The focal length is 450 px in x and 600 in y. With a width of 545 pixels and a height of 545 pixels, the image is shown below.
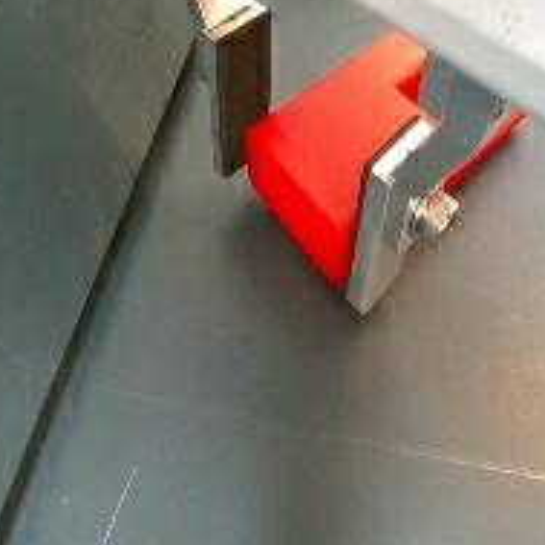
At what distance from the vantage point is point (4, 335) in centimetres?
12.4

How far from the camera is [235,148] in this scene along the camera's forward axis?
0.168 meters

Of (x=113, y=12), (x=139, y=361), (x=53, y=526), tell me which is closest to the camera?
(x=53, y=526)

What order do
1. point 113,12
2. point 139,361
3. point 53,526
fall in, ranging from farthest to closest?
point 113,12, point 139,361, point 53,526

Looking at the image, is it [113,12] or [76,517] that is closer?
[76,517]

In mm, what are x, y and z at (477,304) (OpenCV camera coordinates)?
(66, 8, 146)

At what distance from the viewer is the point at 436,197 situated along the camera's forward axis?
0.113m

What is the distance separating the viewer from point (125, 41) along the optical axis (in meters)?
0.180

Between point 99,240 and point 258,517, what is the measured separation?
0.086 meters

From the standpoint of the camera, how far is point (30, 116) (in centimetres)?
14.4

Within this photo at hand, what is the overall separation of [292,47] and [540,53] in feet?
0.555

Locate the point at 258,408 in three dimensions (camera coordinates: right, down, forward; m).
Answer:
(-0.004, 0.030, 0.133)

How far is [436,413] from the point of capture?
0.129 m

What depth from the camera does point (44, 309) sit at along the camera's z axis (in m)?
0.134

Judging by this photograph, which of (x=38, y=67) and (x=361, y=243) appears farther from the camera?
(x=38, y=67)

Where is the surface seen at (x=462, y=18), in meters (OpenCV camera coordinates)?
(0.027, -0.027, 0.064)

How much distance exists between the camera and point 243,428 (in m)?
0.130

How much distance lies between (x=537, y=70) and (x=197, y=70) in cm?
17.4

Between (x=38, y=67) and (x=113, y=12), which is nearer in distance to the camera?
(x=38, y=67)

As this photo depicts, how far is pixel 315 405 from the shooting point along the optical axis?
0.434ft

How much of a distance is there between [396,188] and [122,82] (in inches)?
4.49

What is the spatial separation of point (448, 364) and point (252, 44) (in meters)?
0.099

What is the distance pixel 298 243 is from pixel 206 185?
0.138 ft
